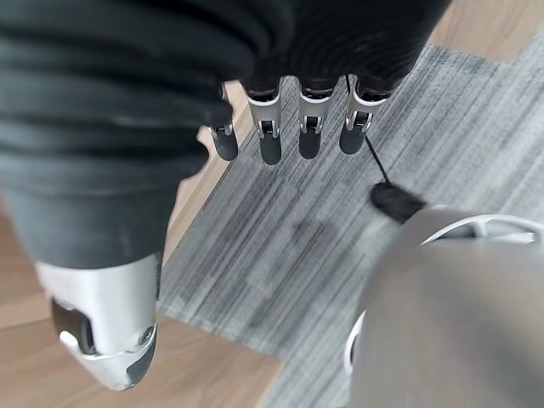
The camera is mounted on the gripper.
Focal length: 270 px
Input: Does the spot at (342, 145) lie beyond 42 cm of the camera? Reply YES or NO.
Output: NO
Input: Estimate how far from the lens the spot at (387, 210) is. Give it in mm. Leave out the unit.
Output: 562
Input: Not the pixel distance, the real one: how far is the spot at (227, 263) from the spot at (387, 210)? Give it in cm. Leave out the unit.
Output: 38.4
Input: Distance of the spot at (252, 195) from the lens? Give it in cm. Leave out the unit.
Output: 65.7
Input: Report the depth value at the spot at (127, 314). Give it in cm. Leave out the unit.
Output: 6.7
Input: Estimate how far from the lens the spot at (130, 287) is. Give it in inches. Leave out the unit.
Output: 2.5
